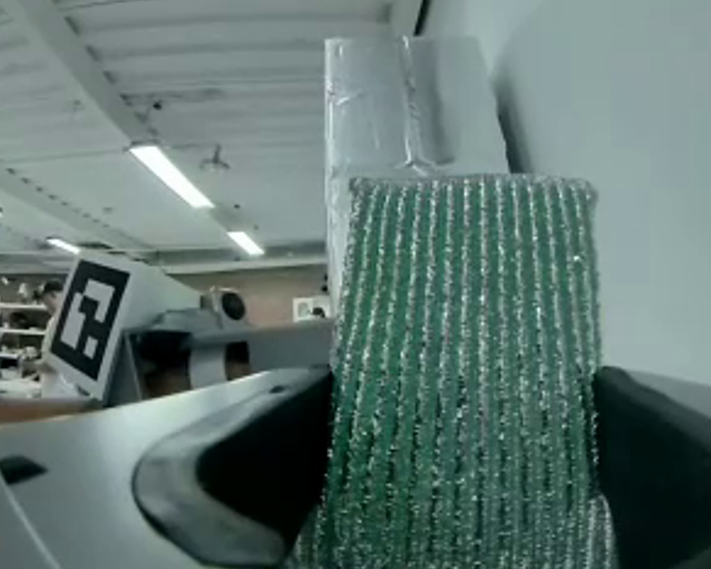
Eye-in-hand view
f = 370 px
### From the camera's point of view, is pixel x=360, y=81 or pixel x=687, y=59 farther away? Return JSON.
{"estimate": "pixel x=360, y=81"}

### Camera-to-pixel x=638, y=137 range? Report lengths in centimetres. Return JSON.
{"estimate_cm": 37.6}

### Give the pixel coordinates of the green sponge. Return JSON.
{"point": [467, 323]}

